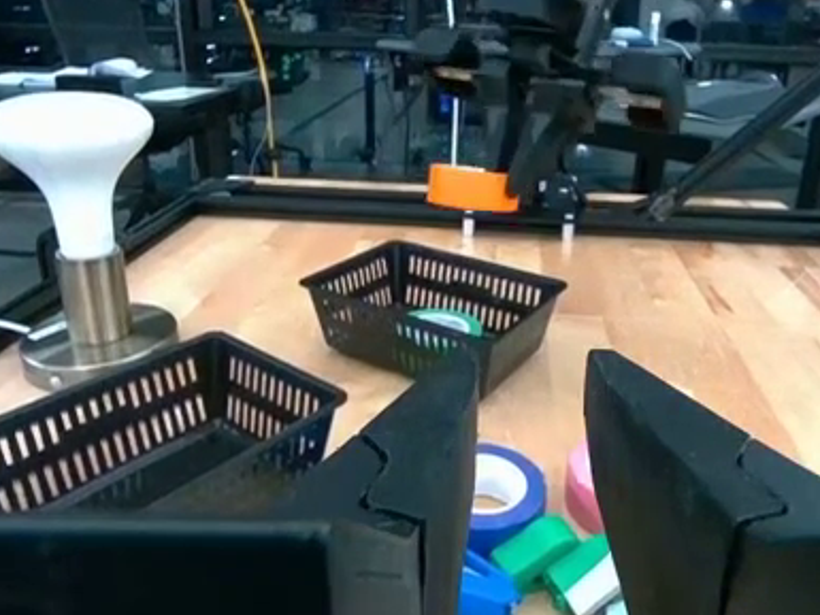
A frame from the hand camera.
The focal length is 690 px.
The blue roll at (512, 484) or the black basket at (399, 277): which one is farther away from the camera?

The black basket

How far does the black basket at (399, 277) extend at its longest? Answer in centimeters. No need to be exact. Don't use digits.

Seventeen centimetres

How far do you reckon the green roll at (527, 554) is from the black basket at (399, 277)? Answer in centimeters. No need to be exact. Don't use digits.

Thirty centimetres

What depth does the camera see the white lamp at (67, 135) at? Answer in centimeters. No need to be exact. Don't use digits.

Forty centimetres

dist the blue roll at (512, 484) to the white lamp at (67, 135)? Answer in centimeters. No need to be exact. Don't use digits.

Thirty-two centimetres

